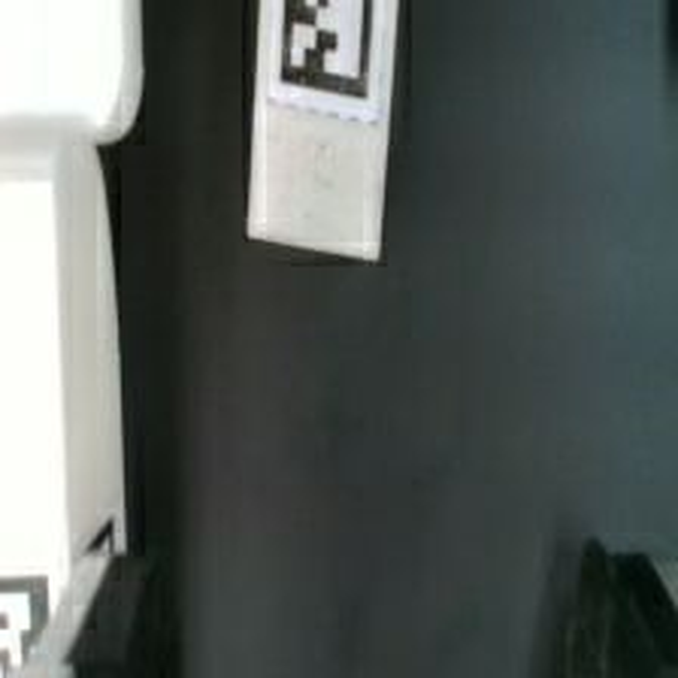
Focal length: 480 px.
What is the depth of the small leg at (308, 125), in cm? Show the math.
Physical span ~ 3.1 cm
Edge pixels: (251, 123), (387, 130)
Span in pixels = sqrt((387 - 251)**2 + (130 - 123)**2) = 136 px
Distance from the camera = focal length * physical span / span in pixels = 480 * 3.1 / 136 = 10.9 cm
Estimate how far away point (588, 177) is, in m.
0.139
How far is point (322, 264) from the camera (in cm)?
13.9
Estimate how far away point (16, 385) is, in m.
0.112
